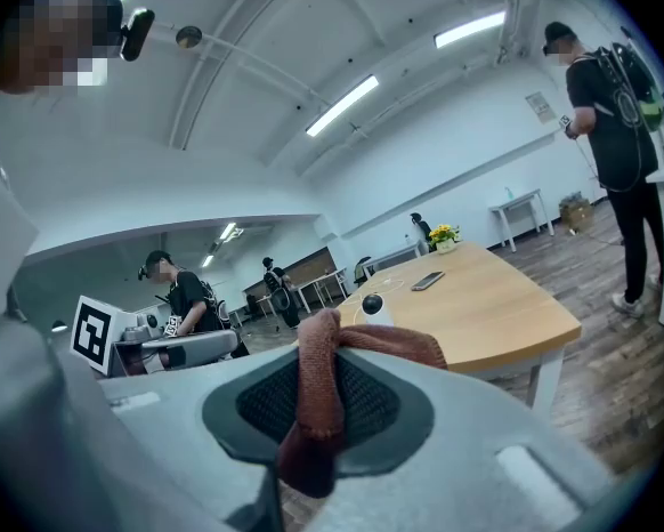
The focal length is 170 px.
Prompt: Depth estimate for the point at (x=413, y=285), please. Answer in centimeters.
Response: 69.4 cm

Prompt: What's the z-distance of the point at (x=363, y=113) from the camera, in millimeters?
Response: 2516 mm

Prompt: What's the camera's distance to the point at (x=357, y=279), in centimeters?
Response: 368.6 cm

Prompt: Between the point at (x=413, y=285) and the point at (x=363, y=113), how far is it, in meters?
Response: 3.426 m

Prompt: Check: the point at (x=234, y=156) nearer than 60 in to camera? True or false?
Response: false

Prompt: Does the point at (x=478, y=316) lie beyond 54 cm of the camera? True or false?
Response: false

